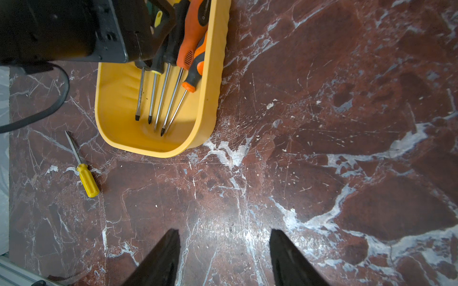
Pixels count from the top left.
Q: The small yellow-handled screwdriver at (x=87, y=178) — how far ahead of the fingertips along the approach axis? No need to be exact.
A: 18 centimetres
Q: Check whether the small yellow-handled screwdriver at (x=87, y=178) lies right of the TCP. (Y/N)
A: N
